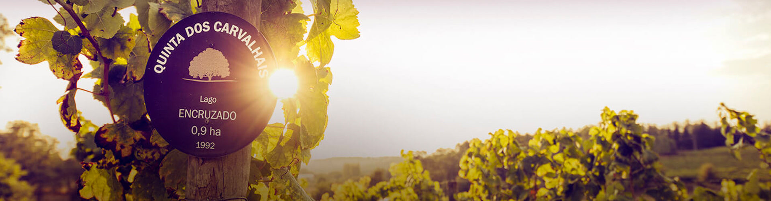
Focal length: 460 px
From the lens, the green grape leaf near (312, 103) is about 65.0 centimeters away.
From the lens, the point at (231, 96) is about 55.4 centimeters away.
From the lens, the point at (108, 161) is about 71.6 centimeters away.
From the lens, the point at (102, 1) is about 64.3 centimeters away.
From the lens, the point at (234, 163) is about 57.1 centimeters away.
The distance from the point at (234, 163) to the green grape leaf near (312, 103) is 13.8 centimeters.
